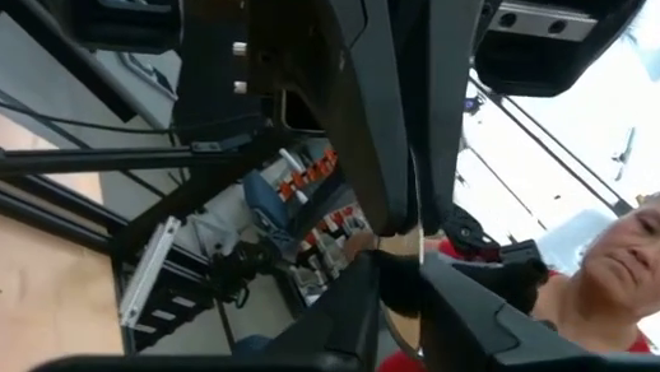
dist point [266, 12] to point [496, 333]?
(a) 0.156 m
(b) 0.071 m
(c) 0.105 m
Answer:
c
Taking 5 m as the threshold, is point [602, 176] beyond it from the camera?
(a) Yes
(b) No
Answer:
b
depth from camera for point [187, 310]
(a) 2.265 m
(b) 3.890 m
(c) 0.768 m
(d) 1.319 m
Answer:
c
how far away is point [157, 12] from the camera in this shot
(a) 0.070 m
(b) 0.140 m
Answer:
b
